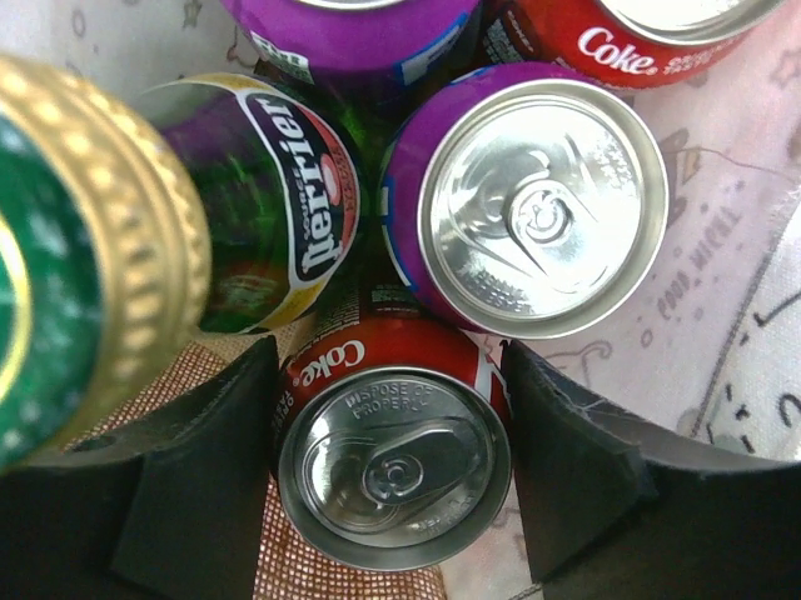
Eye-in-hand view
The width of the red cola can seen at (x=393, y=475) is 6.2 centimetres.
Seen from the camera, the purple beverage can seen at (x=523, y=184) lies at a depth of 10.1 centimetres.
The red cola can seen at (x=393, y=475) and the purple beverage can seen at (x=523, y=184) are 7.0 centimetres apart.
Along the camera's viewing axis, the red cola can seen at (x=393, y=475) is 11.0 centimetres out.
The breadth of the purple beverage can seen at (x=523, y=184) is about 6.2 centimetres.
